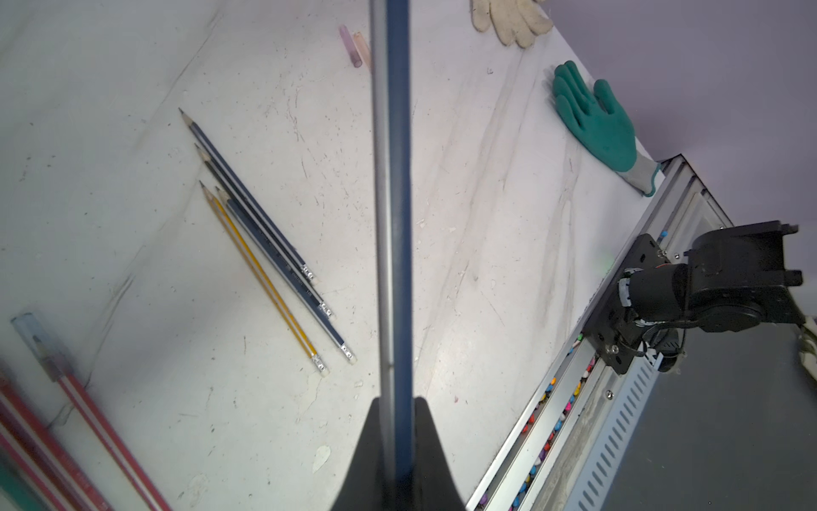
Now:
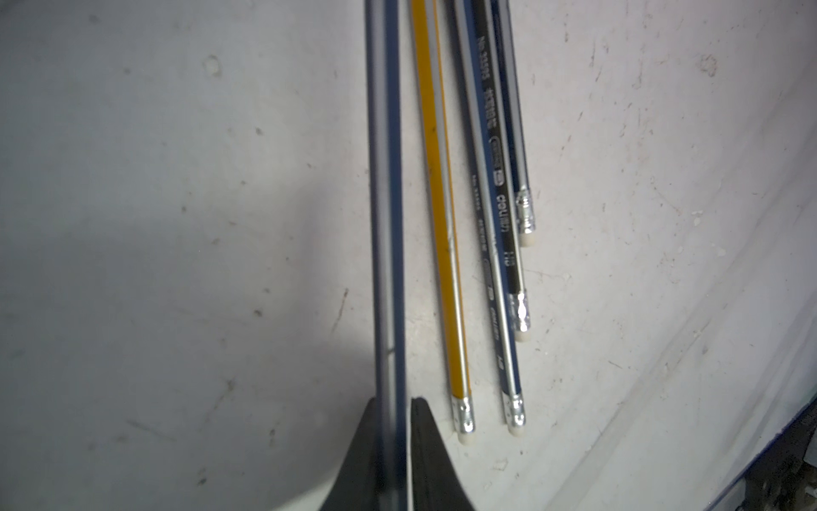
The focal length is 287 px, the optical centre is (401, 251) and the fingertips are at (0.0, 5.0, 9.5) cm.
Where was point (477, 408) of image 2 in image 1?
[329, 361]
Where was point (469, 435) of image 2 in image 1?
[326, 372]
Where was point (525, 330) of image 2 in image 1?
[331, 317]
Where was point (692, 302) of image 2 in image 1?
[447, 260]
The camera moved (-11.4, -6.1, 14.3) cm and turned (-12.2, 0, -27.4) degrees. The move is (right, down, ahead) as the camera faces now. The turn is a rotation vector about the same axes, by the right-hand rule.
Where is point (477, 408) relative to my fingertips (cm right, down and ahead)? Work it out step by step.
Match in image 1: (329, 361)
Lens distortion: small
With the camera's turn undone = (329, 361) rotated by (12.2, 0, 27.4) degrees = (305, 255)
Parallax in x = 305 - 477 = -172 px
Pixels from centre = 305 - 401 = -96 px
Depth = (focal length * move right - pixels from centre * move ahead) / parallax = (287 * (-11.4) - (-96) * 14.3) / (-172) = (-3271.8 - (-1372.8)) / (-172) = -1899 / (-172) = 11.0 cm
Right of the camera ~ 2.9 cm
Down from the camera ~ 5.6 cm
From the fingertips = (right, down, depth) - fingertips = (2.9, 5.6, 11.0) - (0.0, 5.0, 9.5) = (2.9, 0.6, 1.5) cm
Is that point where the fingertips would close? maybe
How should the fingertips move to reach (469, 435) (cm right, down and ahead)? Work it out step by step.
Match in image 1: (326, 372)
Lens distortion: small
With the camera's turn undone = (326, 372) rotated by (12.2, 0, 27.4) degrees = (299, 263)
Parallax in y = 263 - 435 = -172 px
Pixels from centre = 263 - 251 = 12 px
Depth = (focal length * move down - pixels from centre * move ahead) / parallax = (287 * (-6.1) - 12 * 14.3) / (-172) = (-1750.7 - 171.6) / (-172) = -1922.3 / (-172) = 11.2 cm
Right of the camera ~ 2.7 cm
Down from the camera ~ 6.7 cm
From the fingertips = (right, down, depth) - fingertips = (2.7, 6.7, 11.2) - (0.0, 5.0, 9.5) = (2.7, 1.7, 1.7) cm
Is that point where the fingertips would close? no
